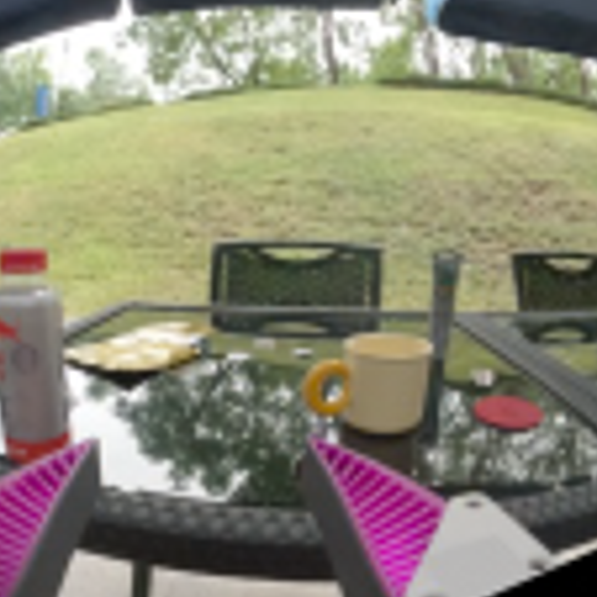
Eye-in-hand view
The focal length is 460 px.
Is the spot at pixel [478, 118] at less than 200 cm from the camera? no
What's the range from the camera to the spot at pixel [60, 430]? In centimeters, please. Somewhere near 32.3 cm.
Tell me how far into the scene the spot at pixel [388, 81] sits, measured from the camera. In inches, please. About 203.0 in from the camera.
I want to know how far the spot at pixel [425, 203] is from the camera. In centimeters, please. About 403.3 cm.
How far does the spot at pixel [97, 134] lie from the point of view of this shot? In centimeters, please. Maybe 470.3 cm.
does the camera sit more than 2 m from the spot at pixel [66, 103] yes
